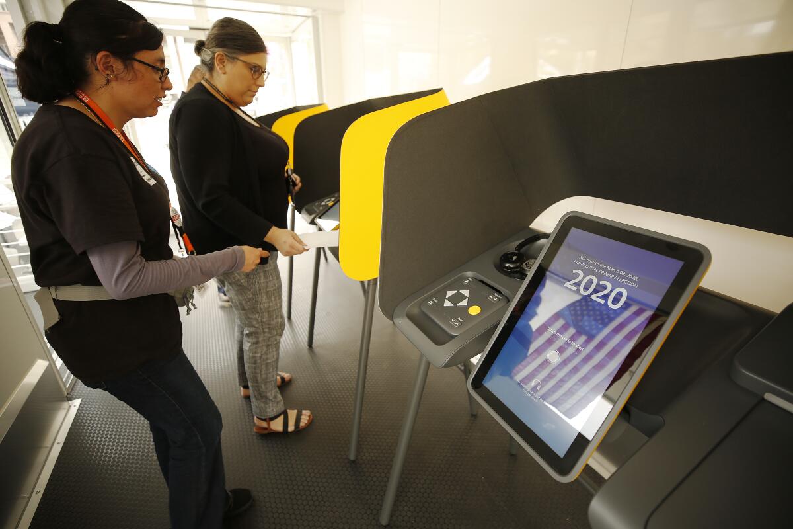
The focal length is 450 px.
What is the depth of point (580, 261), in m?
0.982
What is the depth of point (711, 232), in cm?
134.4
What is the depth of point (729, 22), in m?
1.175
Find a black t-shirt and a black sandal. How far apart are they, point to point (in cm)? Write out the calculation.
Black t-shirt: at (82, 219), depth ≈ 95.4 cm
Black sandal: at (288, 425), depth ≈ 204.3 cm
Gap in the image plane ≈ 83.7 cm
Depth gap = 204.3 − 95.4 = 108.9 cm
Total distance = √(gap in the image plane² + depth gap²) = √(83.7² + 108.9²) = 137.3 cm
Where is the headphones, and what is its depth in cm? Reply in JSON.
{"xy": [519, 258], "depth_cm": 123.5}
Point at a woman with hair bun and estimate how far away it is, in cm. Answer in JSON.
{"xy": [238, 205], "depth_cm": 149.7}
